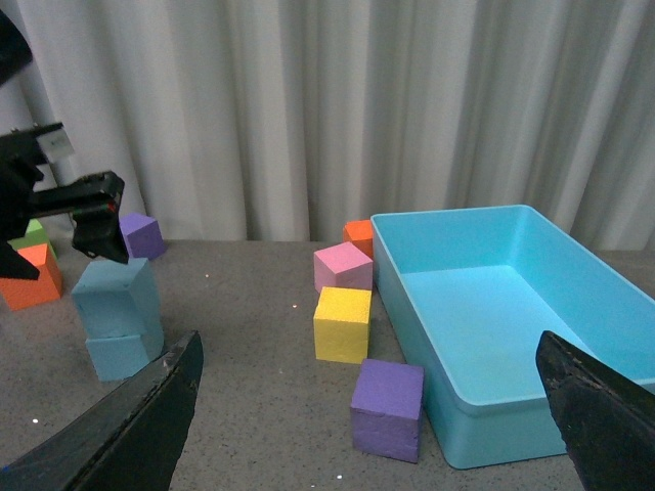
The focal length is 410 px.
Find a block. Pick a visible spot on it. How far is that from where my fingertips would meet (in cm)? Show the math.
Where the fingertips would meet: at (360, 342), depth ≈ 10.0 cm
Block: at (387, 396), depth ≈ 35.6 cm
Ahead = object depth − fingertip depth = 35.6 − 10.0 = 25.6 cm
Right of the fingertips ≈ 4.4 cm
Down from the fingertips ≈ 10.5 cm
Distance = √(ahead² + right² + down²) = √(25.6² + 4.4² + 10.5²) = 28.0 cm
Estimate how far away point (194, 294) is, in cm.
58.9
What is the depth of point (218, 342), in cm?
50.2
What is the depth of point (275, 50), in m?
0.56
